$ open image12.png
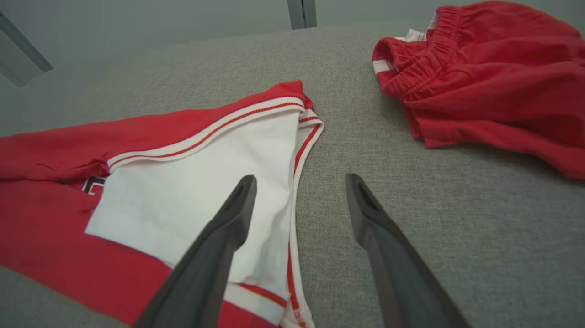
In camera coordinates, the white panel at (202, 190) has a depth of 15.5 cm.
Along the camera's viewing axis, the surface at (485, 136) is 13.6 cm out.
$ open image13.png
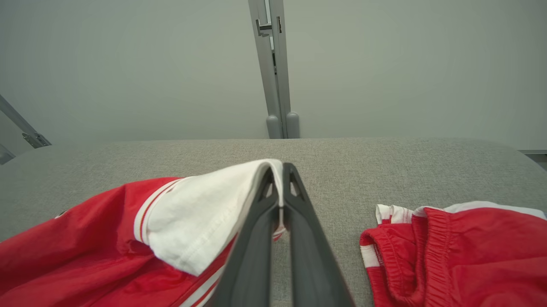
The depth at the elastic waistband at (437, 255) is 16.3 cm.
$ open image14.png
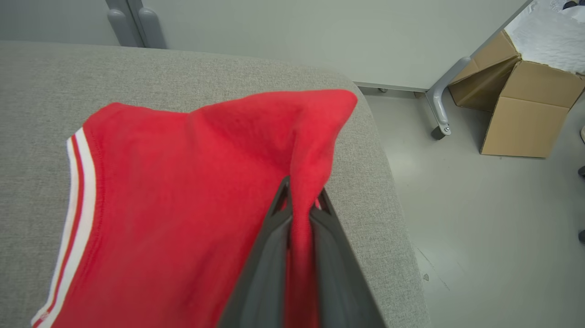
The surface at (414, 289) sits 22.8 cm from the camera.
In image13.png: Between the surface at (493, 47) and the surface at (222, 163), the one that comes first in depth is the surface at (222, 163).
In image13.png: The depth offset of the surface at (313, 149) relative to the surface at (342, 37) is -13.1 cm.
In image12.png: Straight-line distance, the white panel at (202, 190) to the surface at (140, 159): 6.2 cm.
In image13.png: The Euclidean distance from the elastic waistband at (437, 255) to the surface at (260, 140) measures 27.4 cm.
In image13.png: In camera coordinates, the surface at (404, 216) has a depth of 21.1 cm.
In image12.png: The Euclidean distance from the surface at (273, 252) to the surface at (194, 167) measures 8.8 cm.
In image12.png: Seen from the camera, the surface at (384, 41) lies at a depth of 20.1 cm.
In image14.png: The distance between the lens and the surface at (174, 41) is 53.4 cm.
